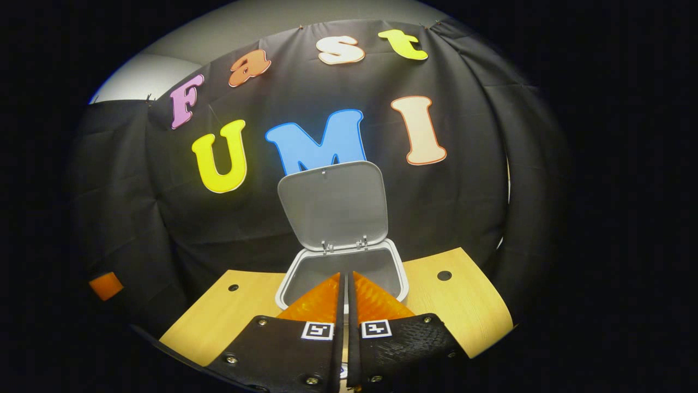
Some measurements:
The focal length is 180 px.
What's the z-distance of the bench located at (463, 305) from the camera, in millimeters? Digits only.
339
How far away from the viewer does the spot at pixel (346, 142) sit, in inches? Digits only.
22.8
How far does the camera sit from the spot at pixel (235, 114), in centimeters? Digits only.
50.9
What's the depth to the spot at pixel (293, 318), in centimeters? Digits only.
7.5
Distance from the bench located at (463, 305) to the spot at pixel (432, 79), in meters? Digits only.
0.962
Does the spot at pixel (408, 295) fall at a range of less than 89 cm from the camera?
Yes.
